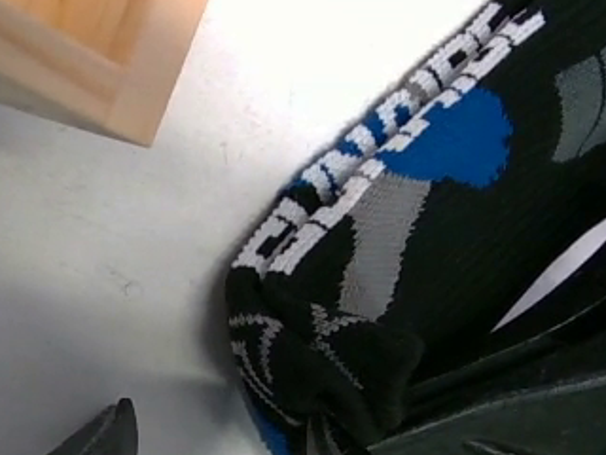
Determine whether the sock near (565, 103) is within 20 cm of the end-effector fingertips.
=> yes
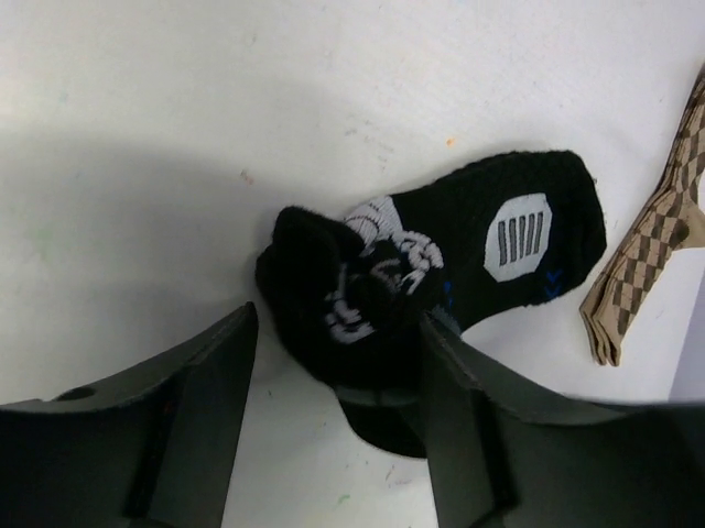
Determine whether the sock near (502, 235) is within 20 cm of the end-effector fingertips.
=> yes
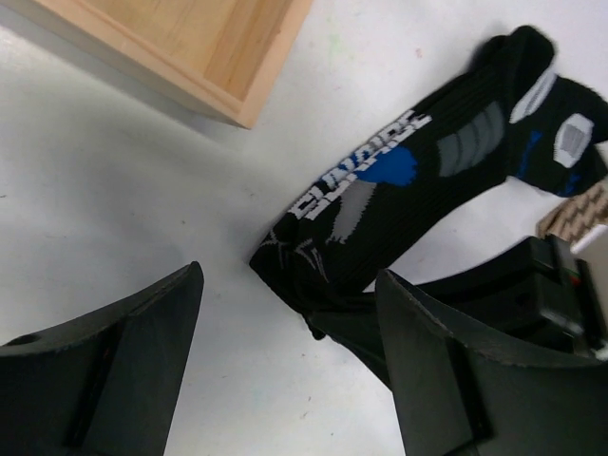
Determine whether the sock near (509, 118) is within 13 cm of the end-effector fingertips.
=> no
